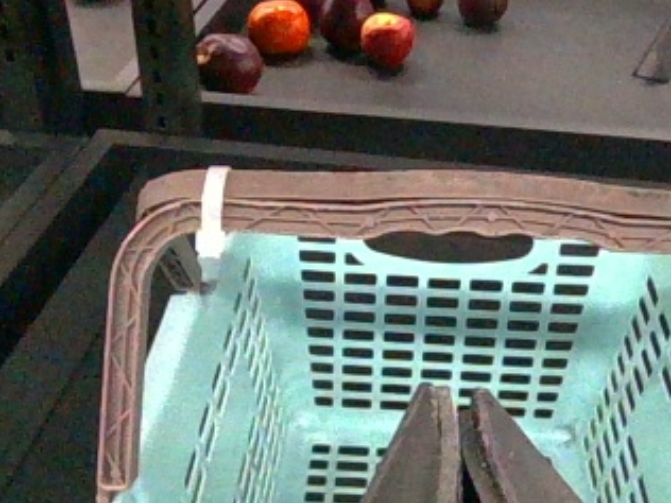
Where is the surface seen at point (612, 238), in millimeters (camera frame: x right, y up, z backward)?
(102, 5, -306)

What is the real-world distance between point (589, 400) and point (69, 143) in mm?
577

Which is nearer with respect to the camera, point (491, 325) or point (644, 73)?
point (491, 325)

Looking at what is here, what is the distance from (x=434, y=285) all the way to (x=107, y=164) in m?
0.415

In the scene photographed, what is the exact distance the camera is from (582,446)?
584 mm

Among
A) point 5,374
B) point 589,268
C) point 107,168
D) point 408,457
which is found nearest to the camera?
point 408,457

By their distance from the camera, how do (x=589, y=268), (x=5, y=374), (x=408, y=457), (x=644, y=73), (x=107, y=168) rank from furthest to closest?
(x=644, y=73) > (x=107, y=168) > (x=5, y=374) > (x=589, y=268) > (x=408, y=457)

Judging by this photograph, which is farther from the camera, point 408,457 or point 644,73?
point 644,73

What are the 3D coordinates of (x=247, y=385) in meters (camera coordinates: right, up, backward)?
(-0.050, -0.076, -0.491)

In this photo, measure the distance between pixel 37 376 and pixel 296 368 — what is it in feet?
0.694

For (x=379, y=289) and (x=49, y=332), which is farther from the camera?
(x=49, y=332)

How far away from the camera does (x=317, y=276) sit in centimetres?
55.8

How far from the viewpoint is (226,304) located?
0.460 meters

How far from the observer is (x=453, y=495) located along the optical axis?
79 millimetres

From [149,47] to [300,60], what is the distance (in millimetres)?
407

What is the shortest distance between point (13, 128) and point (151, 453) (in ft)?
2.061

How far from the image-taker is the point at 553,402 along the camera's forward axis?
0.586 meters

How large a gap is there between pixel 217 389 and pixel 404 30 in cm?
82.6

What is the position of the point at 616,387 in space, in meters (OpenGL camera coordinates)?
(0.184, -0.089, -0.546)

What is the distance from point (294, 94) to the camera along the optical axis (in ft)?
3.627

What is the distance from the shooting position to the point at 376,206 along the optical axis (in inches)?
12.33

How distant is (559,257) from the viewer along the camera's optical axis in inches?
20.74

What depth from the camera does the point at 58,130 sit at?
0.900m
